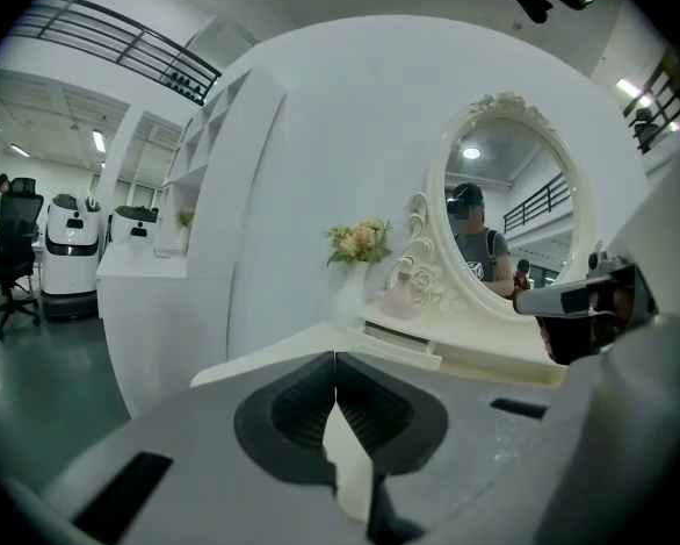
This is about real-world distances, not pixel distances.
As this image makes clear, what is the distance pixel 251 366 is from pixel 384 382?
0.261 metres

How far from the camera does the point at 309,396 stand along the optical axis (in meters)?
0.076

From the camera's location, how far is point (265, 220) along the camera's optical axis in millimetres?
729

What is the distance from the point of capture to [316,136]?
0.632m

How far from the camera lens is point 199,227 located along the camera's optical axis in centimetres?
59.5

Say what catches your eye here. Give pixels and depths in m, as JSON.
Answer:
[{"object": "box", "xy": [399, 336], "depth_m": 0.358}]

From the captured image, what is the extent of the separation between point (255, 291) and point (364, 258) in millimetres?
546

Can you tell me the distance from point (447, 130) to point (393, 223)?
33.6 centimetres

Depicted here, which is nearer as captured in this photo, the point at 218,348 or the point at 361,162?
the point at 361,162

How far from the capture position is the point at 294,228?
660 mm

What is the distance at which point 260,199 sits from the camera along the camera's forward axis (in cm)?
74.9

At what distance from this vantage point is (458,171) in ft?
1.403

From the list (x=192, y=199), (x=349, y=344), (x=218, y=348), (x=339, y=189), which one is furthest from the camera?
(x=192, y=199)

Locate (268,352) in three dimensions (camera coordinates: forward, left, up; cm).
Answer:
(29.6, 13.2, -15.1)

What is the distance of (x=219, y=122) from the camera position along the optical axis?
64.0 cm

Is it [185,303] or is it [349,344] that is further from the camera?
[185,303]

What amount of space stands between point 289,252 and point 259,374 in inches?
24.73

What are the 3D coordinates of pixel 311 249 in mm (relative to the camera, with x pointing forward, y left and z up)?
(626, 103, 85)
